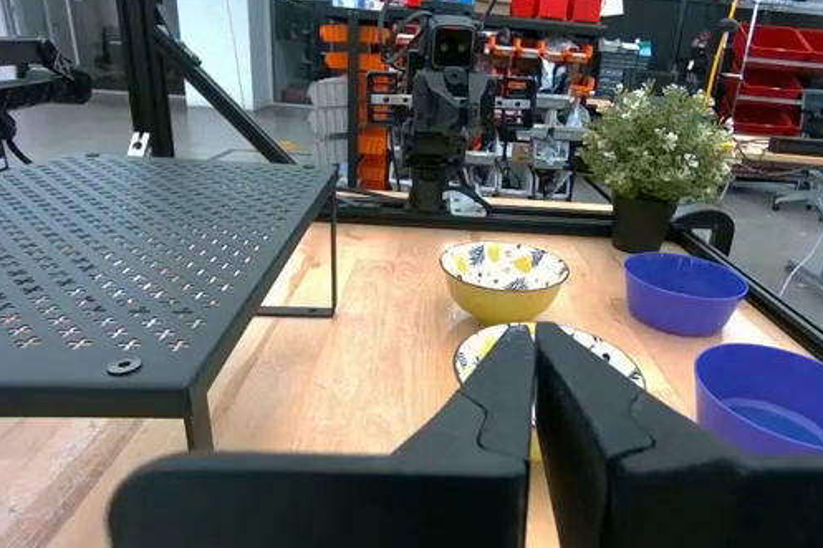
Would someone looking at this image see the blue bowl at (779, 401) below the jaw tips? yes
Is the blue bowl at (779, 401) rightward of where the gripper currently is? yes
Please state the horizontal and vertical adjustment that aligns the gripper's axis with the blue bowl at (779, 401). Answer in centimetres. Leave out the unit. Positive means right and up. (22.1, -19.4)
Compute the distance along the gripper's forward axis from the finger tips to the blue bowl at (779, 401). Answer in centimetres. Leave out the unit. 24.2
